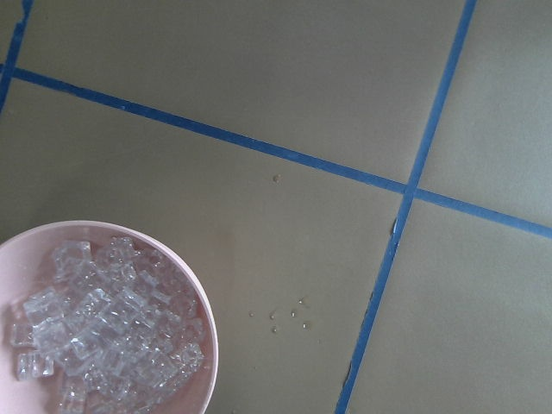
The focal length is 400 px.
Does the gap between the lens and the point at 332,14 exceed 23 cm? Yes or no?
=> yes
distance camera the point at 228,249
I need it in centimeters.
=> 39.3 cm
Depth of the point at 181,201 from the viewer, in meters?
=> 0.389 m
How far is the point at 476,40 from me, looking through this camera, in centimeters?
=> 38.8 cm
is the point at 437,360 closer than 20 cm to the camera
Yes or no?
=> no
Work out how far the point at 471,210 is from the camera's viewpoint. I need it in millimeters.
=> 398 mm
